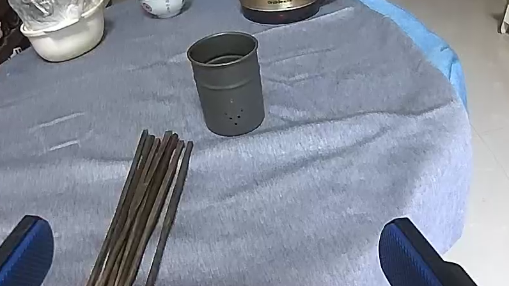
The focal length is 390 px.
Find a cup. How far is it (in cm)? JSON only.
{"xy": [226, 81], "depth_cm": 42.8}
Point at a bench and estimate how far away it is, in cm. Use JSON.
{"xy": [335, 164], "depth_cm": 39.7}
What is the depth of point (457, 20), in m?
1.880
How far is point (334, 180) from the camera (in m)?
0.384
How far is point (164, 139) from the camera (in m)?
0.475
